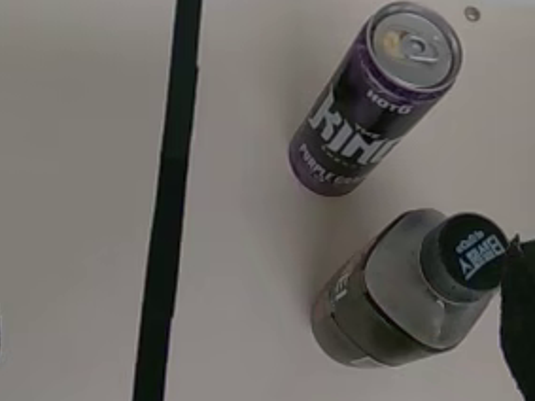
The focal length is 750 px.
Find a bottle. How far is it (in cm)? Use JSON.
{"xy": [377, 307], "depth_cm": 37.7}
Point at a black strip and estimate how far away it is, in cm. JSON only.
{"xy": [159, 250], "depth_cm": 47.3}
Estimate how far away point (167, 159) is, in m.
0.49
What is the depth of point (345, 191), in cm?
51.3
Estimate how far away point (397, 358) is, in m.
0.41
